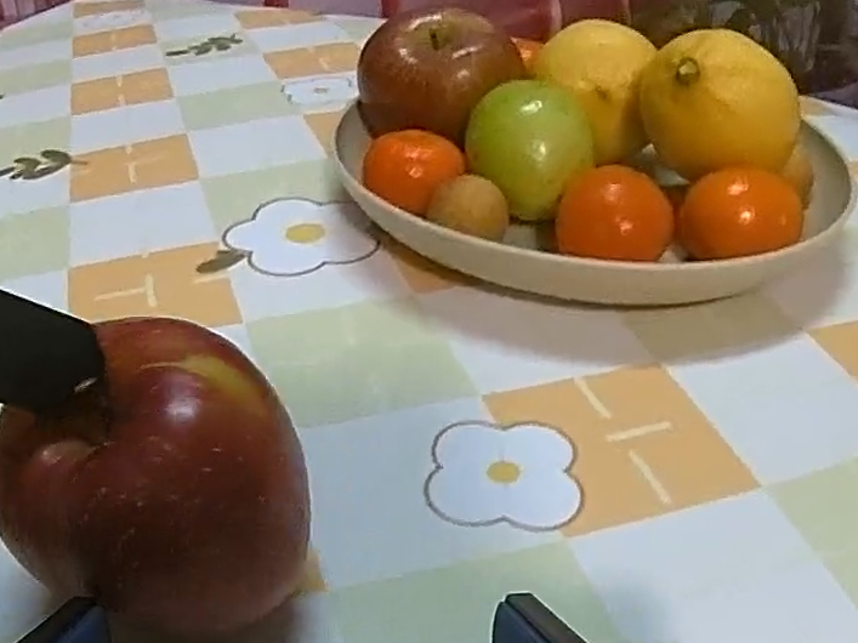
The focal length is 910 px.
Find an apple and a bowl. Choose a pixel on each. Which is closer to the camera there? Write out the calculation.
Apple: pixel (158, 501), depth ~ 13.6 cm
Bowl: pixel (515, 266), depth ~ 25.5 cm
Compare the depths: 13.6 < 25.5
Answer: apple
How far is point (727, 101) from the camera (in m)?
0.255
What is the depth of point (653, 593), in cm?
18.7
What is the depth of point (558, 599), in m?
0.189
